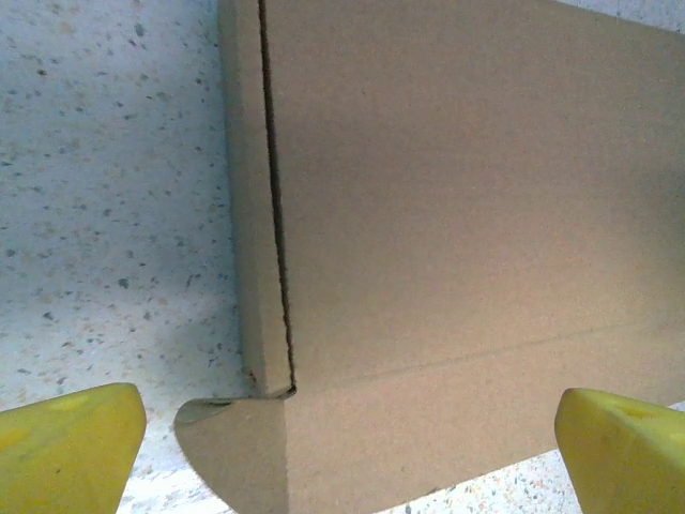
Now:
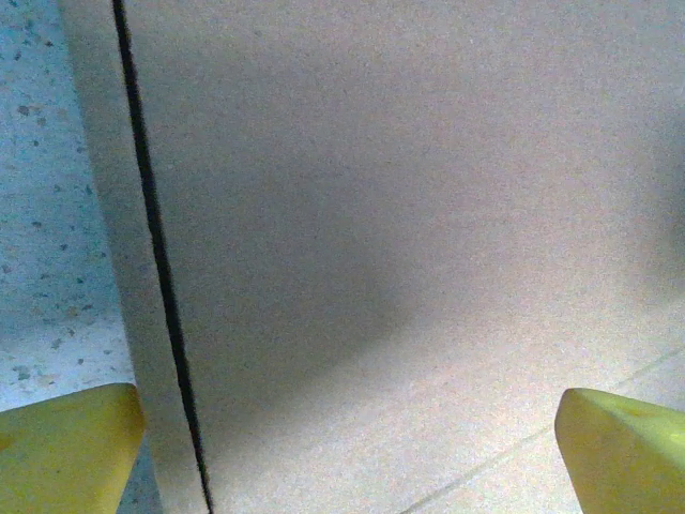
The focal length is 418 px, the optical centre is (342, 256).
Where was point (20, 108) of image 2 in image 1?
[197, 80]
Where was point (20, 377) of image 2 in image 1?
[179, 244]
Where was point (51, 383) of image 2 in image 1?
[195, 252]
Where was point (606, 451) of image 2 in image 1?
on the gripper
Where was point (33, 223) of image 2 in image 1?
[196, 147]
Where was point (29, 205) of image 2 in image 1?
[195, 136]
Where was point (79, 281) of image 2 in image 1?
[218, 187]
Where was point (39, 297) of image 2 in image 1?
[194, 194]
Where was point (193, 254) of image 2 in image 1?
[291, 172]
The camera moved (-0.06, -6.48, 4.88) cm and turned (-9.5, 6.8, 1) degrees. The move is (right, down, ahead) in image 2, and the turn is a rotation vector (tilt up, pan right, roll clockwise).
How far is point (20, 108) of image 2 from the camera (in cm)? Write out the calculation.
In image 1: (197, 80)
Lens distortion: small
With the camera's turn undone = (197, 80) rotated by (9.5, -6.8, -1) degrees = (117, -18)
Disparity in y = -18 - 108 = -126 px
Pixels from centre = -18 - 256 = -274 px
Depth = (focal length · move down - pixels from centre · move ahead) / disparity = (418 · (-6.48) - (-274) · 4.88) / (-126) = (-2708.64 - (-1337.12)) / (-126) = -1371.52 / (-126) = 10.9 cm
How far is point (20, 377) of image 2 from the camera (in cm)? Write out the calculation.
In image 1: (179, 244)
Lens distortion: small
With the camera's turn undone = (179, 244) rotated by (9.5, -6.8, -1) degrees = (114, 174)
Disparity in y = 174 - 377 = -203 px
Pixels from centre = 174 - 256 = -82 px
Depth = (focal length · move down - pixels from centre · move ahead) / disparity = (418 · (-6.48) - (-82) · 4.88) / (-203) = (-2708.64 - (-400.16)) / (-203) = -2308.48 / (-203) = 11.4 cm
